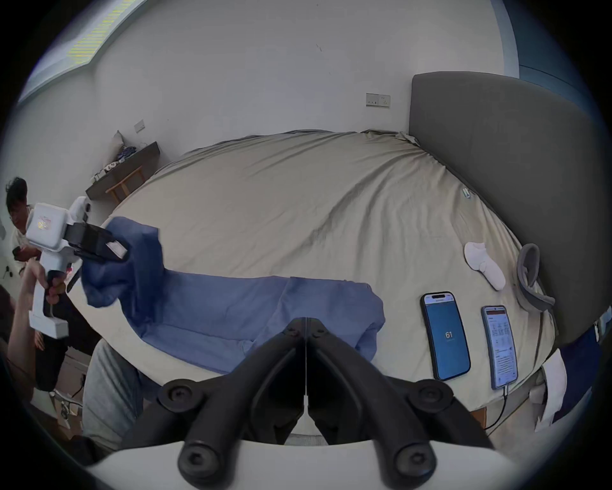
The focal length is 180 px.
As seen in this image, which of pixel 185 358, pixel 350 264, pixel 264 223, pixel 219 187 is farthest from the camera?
pixel 219 187

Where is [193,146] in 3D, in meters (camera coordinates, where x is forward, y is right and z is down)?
(1.290, -1.028, -0.906)

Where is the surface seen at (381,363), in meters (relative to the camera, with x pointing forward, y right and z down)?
(0.203, 0.105, 0.164)

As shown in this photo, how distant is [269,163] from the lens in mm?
744

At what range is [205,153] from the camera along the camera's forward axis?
1104 mm

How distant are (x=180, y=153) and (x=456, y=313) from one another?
2101 millimetres

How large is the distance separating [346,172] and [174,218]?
63.4 centimetres

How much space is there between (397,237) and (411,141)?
3.316 ft

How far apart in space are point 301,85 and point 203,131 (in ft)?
2.921

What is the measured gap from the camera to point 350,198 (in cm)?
48.2

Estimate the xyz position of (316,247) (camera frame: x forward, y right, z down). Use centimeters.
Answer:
(36.7, 2.1, 0.5)

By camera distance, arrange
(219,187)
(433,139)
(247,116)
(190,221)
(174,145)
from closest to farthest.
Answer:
(190,221)
(219,187)
(433,139)
(247,116)
(174,145)

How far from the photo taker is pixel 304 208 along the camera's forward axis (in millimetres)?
468

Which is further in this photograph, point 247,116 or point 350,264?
point 247,116

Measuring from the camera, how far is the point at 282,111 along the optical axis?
1.090m

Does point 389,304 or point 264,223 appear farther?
point 264,223

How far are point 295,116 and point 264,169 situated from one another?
76.7cm

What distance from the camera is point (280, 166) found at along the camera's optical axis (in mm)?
706

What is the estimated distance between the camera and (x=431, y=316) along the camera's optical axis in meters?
0.231

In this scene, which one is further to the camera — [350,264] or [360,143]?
[360,143]

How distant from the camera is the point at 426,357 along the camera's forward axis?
0.640 ft

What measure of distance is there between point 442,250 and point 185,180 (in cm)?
108.9

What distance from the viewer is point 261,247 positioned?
382 mm
